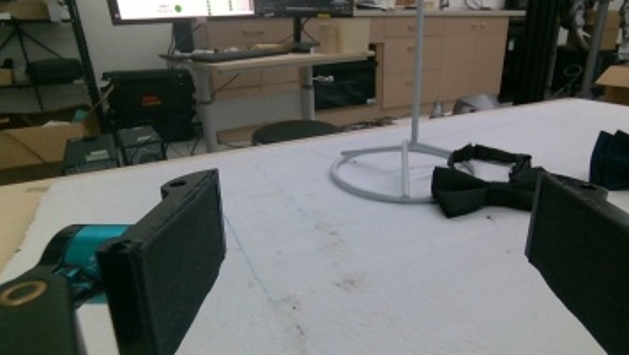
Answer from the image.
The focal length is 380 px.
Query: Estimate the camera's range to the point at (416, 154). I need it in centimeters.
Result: I'd estimate 40.6 centimeters.
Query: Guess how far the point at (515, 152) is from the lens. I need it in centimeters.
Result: 40.2 centimeters from the camera.
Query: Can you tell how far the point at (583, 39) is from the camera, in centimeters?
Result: Close to 308.5 centimeters.
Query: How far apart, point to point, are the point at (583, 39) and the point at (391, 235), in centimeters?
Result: About 380.1 centimeters.
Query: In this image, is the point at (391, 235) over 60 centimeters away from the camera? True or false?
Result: False.
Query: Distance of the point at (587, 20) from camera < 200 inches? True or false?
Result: True.
